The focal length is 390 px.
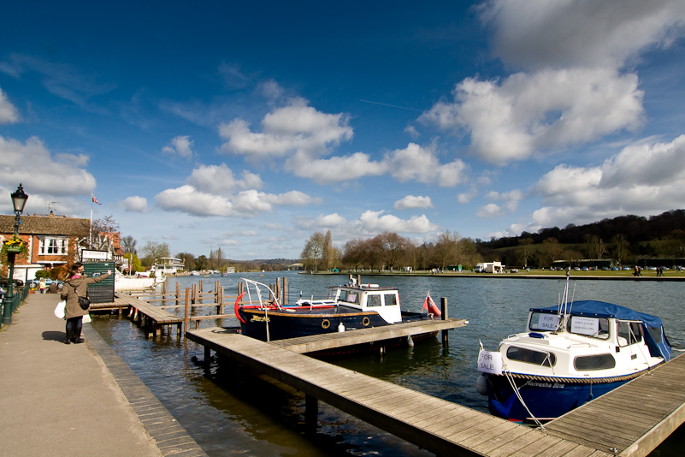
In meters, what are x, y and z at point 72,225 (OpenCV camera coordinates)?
(-34.52, -0.38, 49.56)

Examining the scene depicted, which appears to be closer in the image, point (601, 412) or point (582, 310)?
point (601, 412)

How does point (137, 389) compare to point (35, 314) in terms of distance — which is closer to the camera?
point (137, 389)

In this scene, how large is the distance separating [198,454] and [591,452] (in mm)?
5598

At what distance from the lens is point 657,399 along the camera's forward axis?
26.5 feet

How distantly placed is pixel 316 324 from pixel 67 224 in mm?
47623

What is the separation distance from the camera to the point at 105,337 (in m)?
20.4

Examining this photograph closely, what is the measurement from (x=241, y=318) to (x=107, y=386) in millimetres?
8389

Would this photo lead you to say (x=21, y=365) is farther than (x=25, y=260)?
No

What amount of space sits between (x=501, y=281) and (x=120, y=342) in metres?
69.3

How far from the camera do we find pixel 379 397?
765 centimetres

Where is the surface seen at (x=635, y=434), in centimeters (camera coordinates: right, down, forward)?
(472, 331, 624)

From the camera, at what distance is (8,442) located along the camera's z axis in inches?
206

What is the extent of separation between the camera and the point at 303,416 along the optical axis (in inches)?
382

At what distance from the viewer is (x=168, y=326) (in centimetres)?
2225

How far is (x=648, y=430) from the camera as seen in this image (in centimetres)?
638

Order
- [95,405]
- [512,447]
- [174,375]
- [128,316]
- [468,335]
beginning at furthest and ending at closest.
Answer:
[128,316] > [468,335] > [174,375] > [95,405] > [512,447]

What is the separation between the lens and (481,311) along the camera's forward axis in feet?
104

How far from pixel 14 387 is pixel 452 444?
320 inches

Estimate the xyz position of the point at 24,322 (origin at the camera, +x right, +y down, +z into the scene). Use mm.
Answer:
(-12798, 3767, 15609)

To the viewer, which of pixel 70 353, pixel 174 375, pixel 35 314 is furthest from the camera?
pixel 35 314

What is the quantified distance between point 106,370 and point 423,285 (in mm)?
62304

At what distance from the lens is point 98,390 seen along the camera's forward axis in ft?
24.7
